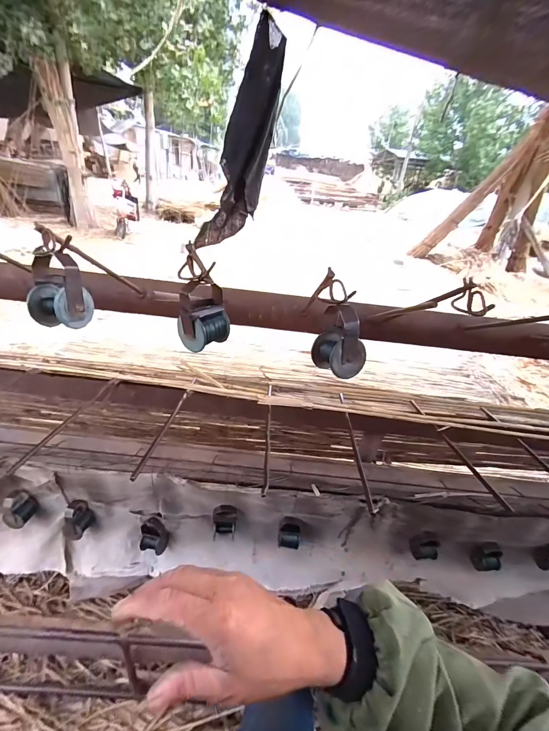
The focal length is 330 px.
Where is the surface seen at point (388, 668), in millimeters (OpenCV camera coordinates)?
(83, 221, 237)

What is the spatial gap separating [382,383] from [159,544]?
2431mm

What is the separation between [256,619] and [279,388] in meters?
0.49

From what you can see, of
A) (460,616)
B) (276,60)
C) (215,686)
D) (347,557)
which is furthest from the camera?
(276,60)

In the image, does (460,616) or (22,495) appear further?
(460,616)

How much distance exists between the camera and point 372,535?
0.75 meters

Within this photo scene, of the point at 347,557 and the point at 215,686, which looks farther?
the point at 347,557

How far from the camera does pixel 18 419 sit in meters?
0.93

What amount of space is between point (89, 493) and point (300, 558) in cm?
49.3

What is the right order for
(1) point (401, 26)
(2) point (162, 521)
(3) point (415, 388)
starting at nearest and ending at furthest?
(2) point (162, 521)
(1) point (401, 26)
(3) point (415, 388)

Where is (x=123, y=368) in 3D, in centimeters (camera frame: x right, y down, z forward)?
(-32.5, 0.7, 69.9)

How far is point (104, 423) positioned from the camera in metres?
0.90

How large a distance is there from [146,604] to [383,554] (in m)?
0.71

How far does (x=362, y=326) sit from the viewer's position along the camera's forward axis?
2.190ft

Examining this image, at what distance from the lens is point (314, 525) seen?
0.74m

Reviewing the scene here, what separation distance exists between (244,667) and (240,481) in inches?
17.43

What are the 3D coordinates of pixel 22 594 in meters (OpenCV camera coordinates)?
(-0.810, 0.737, 1.047)

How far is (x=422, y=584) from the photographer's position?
0.83 meters

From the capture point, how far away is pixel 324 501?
2.270ft

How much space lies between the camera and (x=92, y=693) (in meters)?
0.88

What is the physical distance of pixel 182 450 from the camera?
2.165ft

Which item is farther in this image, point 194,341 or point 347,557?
point 347,557

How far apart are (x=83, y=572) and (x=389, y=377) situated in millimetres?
2524
